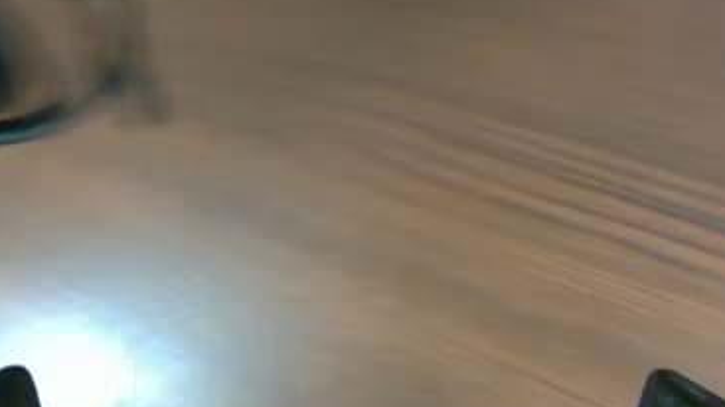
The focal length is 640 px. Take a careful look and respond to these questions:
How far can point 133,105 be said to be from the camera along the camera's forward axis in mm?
413

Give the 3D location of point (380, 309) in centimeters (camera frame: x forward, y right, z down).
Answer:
(32.7, 0.9, 5.3)

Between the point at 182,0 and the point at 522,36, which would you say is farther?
the point at 182,0

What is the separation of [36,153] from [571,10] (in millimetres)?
367

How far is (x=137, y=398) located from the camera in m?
0.385

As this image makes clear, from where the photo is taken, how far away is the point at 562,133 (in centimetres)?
29.9

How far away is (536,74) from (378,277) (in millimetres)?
126

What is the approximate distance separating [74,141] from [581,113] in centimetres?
32.9

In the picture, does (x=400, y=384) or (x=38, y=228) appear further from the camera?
(x=38, y=228)

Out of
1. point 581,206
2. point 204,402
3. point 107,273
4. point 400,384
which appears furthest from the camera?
point 107,273

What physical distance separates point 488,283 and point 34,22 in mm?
387

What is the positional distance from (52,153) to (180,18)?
13.6 cm

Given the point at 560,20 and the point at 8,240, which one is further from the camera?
the point at 8,240

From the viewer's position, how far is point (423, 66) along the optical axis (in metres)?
0.331

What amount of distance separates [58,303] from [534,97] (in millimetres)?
328

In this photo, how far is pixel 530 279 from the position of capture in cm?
29.7

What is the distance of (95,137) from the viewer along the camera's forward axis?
425 millimetres

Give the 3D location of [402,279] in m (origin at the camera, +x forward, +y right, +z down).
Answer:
(0.323, 0.019, 0.038)

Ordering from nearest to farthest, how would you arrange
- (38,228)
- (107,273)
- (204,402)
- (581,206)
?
(581,206) < (204,402) < (107,273) < (38,228)

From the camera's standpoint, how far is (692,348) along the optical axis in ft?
0.879

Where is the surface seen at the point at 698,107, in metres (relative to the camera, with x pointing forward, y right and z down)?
(0.276, 0.143, -0.041)

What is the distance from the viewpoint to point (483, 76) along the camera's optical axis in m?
0.318

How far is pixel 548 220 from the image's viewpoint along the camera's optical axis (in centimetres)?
29.7
